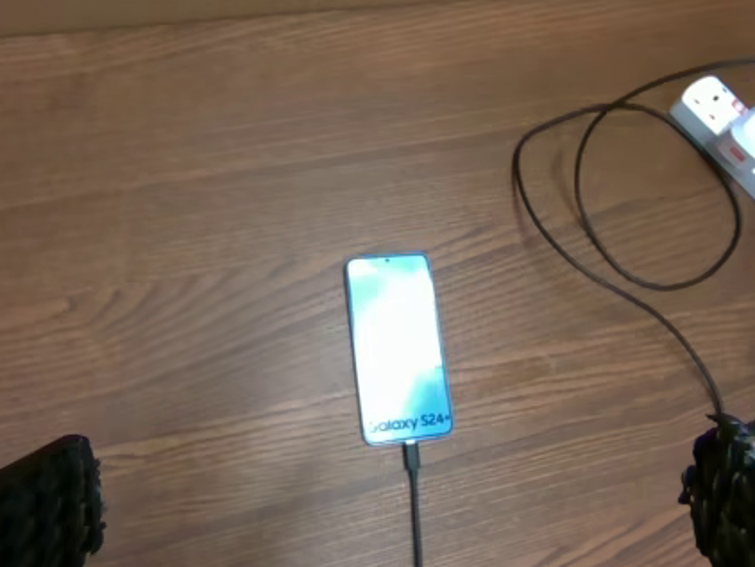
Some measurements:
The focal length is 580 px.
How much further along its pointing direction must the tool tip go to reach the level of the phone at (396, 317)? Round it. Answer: approximately 36 centimeters
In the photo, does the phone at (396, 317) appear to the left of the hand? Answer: no
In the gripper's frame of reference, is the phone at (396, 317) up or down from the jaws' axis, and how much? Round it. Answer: down by 19 centimeters
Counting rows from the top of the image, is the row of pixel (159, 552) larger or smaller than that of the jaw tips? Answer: larger
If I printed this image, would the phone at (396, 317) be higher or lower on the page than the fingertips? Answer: higher
